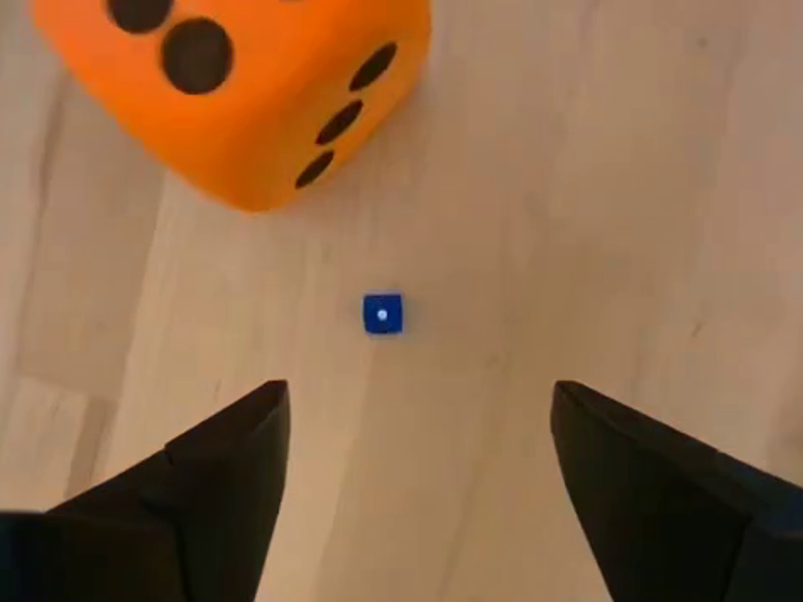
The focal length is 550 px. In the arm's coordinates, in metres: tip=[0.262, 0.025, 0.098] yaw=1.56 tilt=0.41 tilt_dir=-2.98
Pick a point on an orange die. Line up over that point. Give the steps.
Orange die: pixel (242, 85)
Going straight down, the gripper lands at: (413, 374)
Gap right in the image ≈ -0.039 m
Gap up in the image ≈ 0.072 m
Image right, in the arm's axes = (cos(yaw), sin(yaw)) = (cos(1.56), sin(1.56)) = (0.011, 1.000)
Image up, in the arm's axes = (-sin(yaw), cos(yaw)) = (-1.000, 0.011)
Move = gap right · image right + gap up · image up = -0.039 · (0.011, 1.000) + 0.072 · (-1.000, 0.011) = (-0.072, -0.038) m
Target = tip + move = (0.262, 0.025) + (-0.072, -0.038) = (0.190, -0.013) m
Length of the move = √((-0.072)² + (-0.038)²) = 0.081 m
Lined up before moving (within 0.02 m)? 0.081 ≥ 0.02, so no
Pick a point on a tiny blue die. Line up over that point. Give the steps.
Tiny blue die: pixel (382, 317)
Going straight down, the gripper lands at: (413, 374)
Gap right in the image ≈ -0.011 m
Gap up in the image ≈ 0.022 m
Image right, in the arm's axes = (cos(yaw), sin(yaw)) = (cos(1.56), sin(1.56)) = (0.011, 1.000)
Image up, in the arm's axes = (-sin(yaw), cos(yaw)) = (-1.000, 0.011)
Move = gap right · image right + gap up · image up = -0.011 · (0.011, 1.000) + 0.022 · (-1.000, 0.011) = (-0.022, -0.011) m
Target = tip + move = (0.262, 0.025) + (-0.022, -0.011) = (0.240, 0.014) m
Length of the move = √((-0.022)² + (-0.011)²) = 0.025 m
Lined up before moving (within 0.02 m)? 0.025 ≥ 0.02, so no
